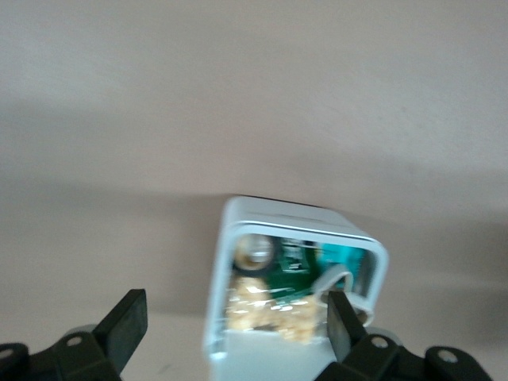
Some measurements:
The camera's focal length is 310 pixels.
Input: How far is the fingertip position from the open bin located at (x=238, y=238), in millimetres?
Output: 100 mm.
